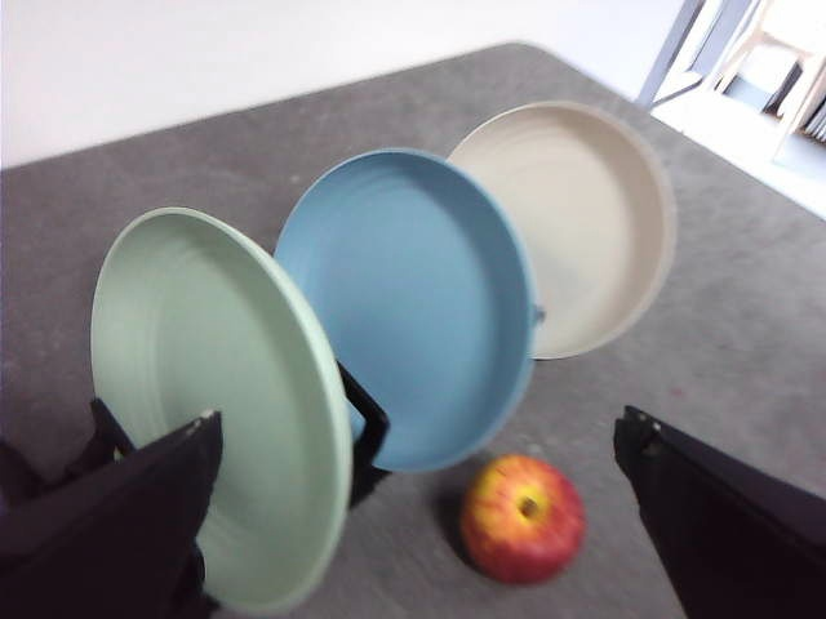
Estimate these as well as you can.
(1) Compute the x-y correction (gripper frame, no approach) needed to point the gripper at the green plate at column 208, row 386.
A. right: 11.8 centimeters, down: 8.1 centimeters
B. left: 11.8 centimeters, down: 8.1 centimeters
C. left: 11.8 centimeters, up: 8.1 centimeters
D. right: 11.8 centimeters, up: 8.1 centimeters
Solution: B
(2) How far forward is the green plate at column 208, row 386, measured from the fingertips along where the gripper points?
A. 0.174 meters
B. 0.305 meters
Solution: A
